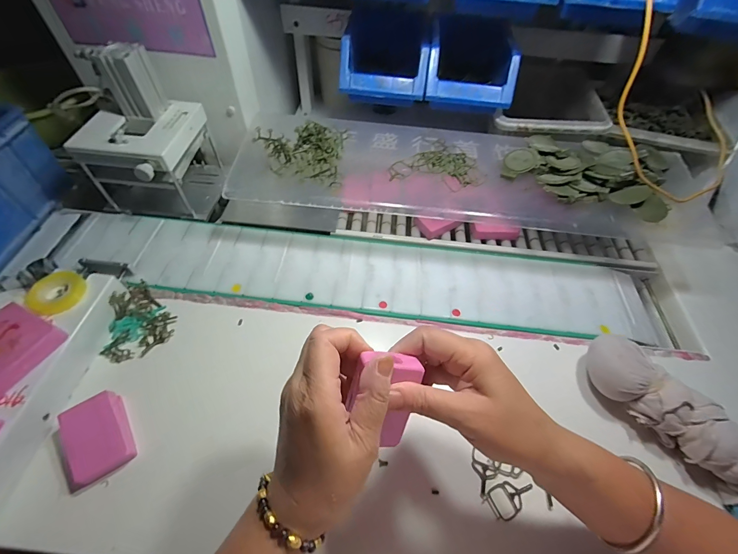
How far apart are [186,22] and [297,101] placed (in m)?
0.271

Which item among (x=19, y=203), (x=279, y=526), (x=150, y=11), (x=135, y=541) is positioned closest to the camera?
(x=279, y=526)

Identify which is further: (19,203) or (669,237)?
(669,237)

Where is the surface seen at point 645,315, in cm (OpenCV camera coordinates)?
(38.7, 5.3, 46.5)

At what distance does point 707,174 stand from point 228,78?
73.7 cm

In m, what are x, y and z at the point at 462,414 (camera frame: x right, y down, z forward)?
(0.059, 0.087, 0.210)

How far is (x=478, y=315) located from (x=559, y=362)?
0.363ft

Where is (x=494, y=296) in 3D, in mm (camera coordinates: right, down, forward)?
(168, 27, 443)

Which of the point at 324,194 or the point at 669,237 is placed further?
the point at 669,237

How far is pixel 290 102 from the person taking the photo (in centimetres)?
67.4

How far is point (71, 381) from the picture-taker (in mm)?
357

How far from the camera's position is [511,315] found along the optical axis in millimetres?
432

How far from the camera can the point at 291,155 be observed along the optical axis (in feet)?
1.443

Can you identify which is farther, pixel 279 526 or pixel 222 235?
pixel 222 235

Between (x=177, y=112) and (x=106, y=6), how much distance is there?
0.135 meters

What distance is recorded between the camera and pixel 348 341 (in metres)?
0.226

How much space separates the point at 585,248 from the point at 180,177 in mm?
612

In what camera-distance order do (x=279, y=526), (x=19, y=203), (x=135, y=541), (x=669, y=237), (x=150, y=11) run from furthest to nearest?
(x=669, y=237)
(x=19, y=203)
(x=150, y=11)
(x=135, y=541)
(x=279, y=526)

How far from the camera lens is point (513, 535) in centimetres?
30.6

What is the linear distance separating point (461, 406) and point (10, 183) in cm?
63.2

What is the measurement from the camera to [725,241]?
551 millimetres

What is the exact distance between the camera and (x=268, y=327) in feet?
1.360

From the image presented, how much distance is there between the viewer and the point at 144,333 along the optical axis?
0.398 metres
